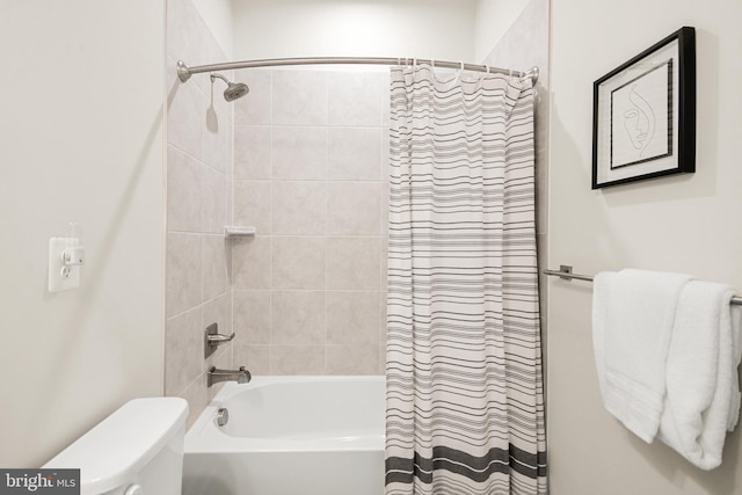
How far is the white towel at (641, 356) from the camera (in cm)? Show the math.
Edge pixels: (677, 274), (642, 440)
Physical size ≈ 39.0 cm
Size in pixels = sqrt((677 - 642)^2 + (440 - 274)^2) = 170 px
Focal length ≈ 340 px
Distance = focal length * physical size / size in pixels = 340 * 39.0 / 170 = 78.0 cm
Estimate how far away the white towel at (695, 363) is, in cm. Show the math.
Edge pixels: (713, 282), (694, 465)
Physical size ≈ 34.6 cm
Size in pixels = sqrt((713 - 694)^2 + (465 - 282)^2) = 184 px
Distance = focal length * physical size / size in pixels = 340 * 34.6 / 184 = 63.9 cm
